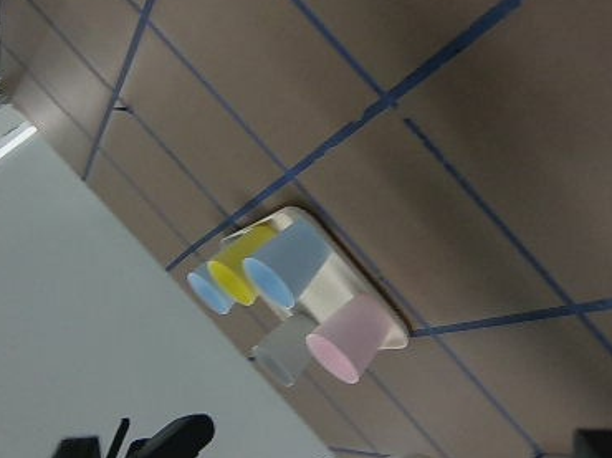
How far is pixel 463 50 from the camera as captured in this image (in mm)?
532

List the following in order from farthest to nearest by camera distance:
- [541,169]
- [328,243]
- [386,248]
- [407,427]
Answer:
1. [407,427]
2. [328,243]
3. [386,248]
4. [541,169]

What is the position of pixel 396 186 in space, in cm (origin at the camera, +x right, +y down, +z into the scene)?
(8.3, -4.0, 71.7)

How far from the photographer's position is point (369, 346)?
34.77 inches

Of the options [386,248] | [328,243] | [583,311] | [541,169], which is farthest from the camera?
[328,243]

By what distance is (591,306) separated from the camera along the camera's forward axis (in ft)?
2.117

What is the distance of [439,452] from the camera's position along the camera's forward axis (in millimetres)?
1127

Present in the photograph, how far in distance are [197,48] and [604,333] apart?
47.1 cm

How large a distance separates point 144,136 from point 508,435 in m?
0.608

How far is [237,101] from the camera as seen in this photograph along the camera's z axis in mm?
810

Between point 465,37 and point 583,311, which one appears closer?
point 465,37

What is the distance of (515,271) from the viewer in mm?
685

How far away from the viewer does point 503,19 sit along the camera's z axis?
48.9 centimetres

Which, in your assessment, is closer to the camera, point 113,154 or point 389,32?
point 389,32

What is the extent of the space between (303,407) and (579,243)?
0.952m

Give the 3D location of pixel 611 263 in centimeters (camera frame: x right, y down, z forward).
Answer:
(22.8, 2.5, 59.0)

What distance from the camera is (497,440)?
959 millimetres

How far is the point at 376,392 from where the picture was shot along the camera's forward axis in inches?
44.67

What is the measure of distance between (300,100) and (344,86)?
74mm

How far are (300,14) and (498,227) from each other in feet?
0.800

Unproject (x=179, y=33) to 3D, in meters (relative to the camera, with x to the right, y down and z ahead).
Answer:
(-0.132, -0.204, 0.790)

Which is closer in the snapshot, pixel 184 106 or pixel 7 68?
pixel 184 106

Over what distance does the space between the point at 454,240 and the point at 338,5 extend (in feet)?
0.821
